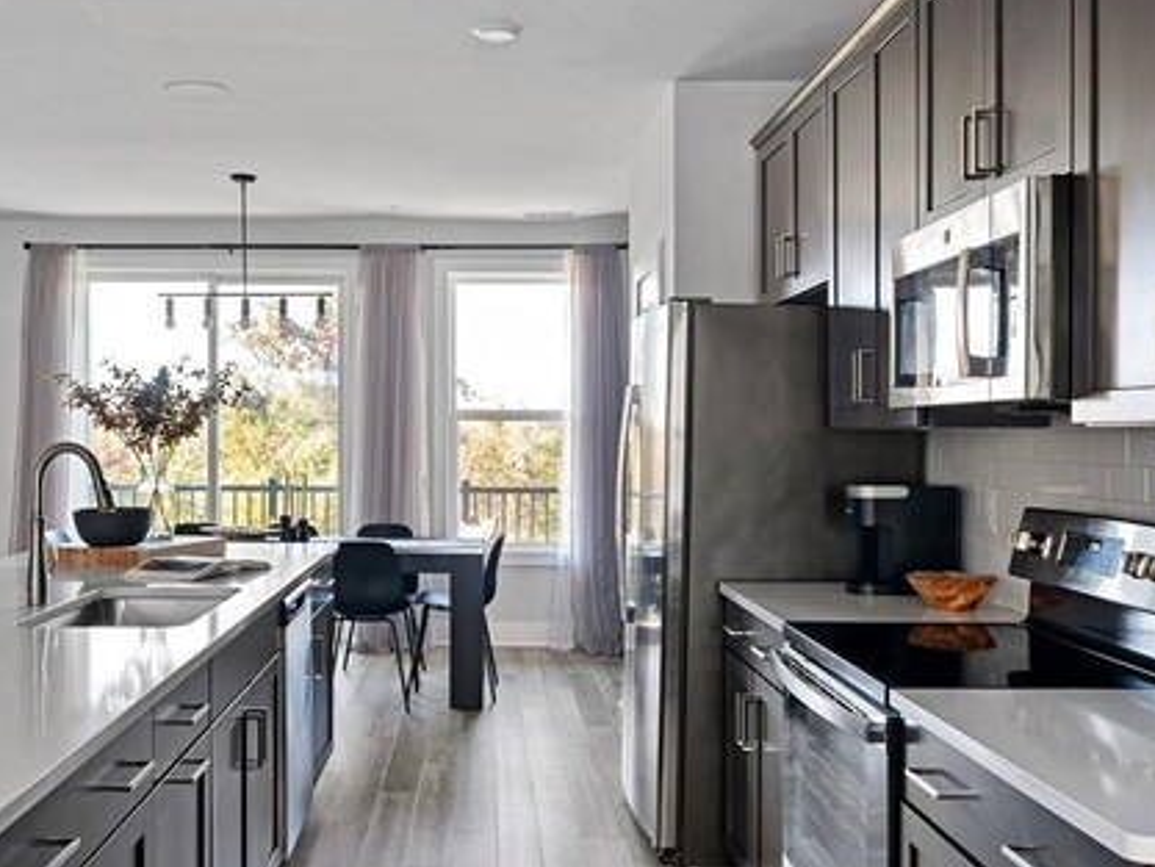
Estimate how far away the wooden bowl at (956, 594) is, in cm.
303.3
